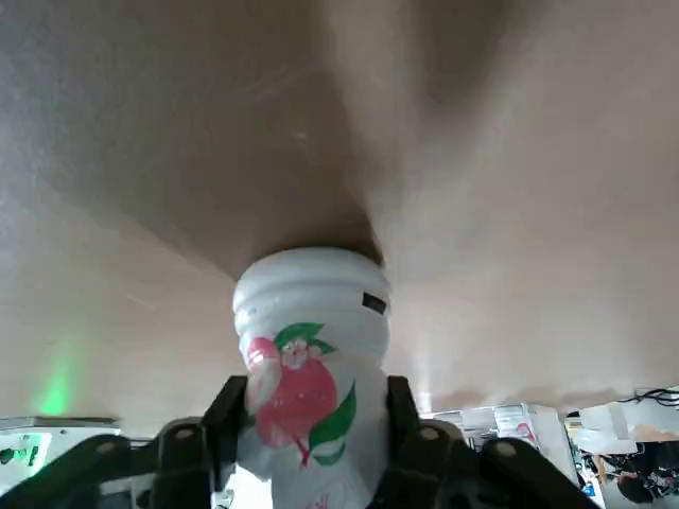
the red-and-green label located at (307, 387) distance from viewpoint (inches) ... 4.8
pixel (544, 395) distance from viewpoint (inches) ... 25.8
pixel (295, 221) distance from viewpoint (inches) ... 5.2
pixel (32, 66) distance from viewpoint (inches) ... 3.0
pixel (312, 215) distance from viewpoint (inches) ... 5.1
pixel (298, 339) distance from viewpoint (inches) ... 5.1
